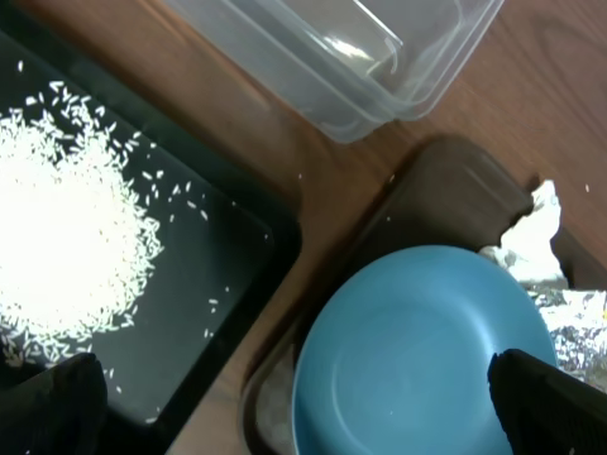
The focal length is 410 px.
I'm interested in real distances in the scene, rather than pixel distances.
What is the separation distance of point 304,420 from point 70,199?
21.4cm

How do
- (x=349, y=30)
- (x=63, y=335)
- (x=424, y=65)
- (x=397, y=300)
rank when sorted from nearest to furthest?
(x=63, y=335) → (x=424, y=65) → (x=397, y=300) → (x=349, y=30)

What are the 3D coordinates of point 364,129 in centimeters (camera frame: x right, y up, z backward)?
(4.3, 6.9, -29.2)

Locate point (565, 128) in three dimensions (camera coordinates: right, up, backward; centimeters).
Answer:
(25.2, 9.5, -39.6)

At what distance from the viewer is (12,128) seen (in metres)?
0.26

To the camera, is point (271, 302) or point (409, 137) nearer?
point (271, 302)

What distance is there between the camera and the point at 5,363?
0.799ft

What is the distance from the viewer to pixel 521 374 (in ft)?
0.28

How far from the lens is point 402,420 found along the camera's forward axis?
30.9cm

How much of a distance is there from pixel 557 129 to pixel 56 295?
0.44m

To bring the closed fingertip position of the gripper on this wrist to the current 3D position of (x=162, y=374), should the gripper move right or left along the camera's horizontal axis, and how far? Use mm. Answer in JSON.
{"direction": "left", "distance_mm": 90}

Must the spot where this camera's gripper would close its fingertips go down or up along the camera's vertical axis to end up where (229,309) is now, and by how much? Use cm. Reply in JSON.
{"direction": "down", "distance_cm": 2.3}

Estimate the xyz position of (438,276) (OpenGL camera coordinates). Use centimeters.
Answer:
(10.2, -3.7, -31.4)

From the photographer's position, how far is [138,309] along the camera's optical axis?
0.880ft

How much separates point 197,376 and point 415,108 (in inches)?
8.57

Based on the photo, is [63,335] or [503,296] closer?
[63,335]

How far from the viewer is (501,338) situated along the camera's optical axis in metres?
0.32

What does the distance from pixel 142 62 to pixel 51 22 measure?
63 millimetres

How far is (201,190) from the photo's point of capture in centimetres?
28.8

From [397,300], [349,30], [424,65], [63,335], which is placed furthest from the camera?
[349,30]

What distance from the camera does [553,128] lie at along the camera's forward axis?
0.39 m

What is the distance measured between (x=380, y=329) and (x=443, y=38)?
0.708 ft

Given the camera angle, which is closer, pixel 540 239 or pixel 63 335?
pixel 63 335

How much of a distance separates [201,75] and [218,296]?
0.528ft

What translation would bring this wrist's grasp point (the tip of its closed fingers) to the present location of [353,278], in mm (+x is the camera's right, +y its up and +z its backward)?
(37, -1, -185)

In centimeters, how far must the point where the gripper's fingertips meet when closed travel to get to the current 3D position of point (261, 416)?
21.4

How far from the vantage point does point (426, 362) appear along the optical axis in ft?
1.05
